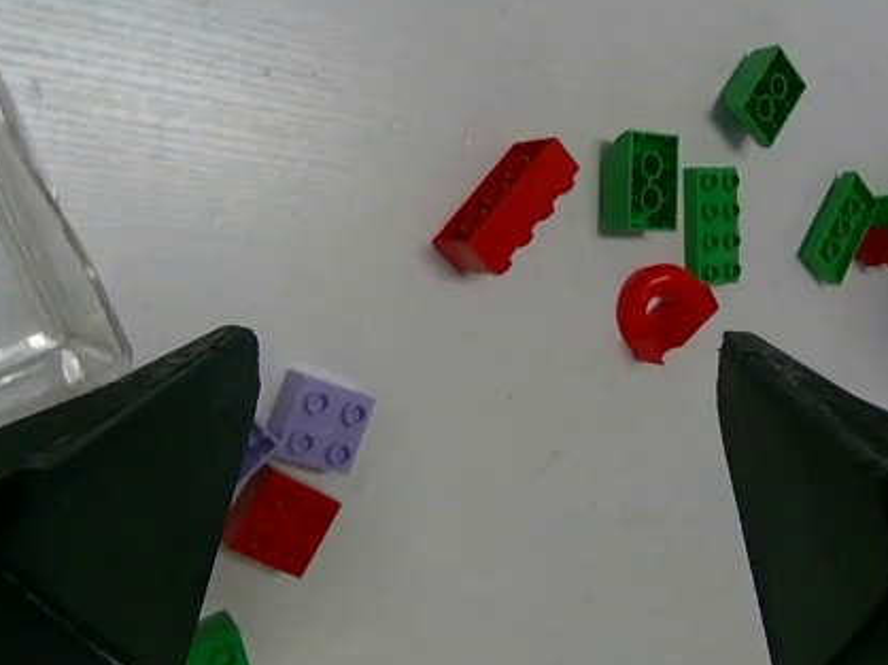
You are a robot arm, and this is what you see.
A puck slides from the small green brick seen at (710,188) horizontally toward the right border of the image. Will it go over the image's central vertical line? no
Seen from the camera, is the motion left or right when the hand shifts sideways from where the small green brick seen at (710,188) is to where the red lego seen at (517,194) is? left
